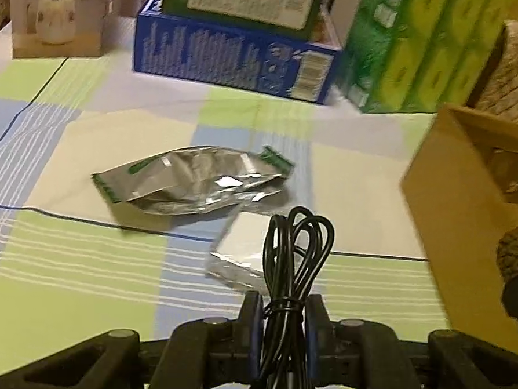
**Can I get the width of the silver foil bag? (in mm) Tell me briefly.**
Somewhere near 63mm.

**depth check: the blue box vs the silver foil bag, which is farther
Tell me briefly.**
Probably the blue box.

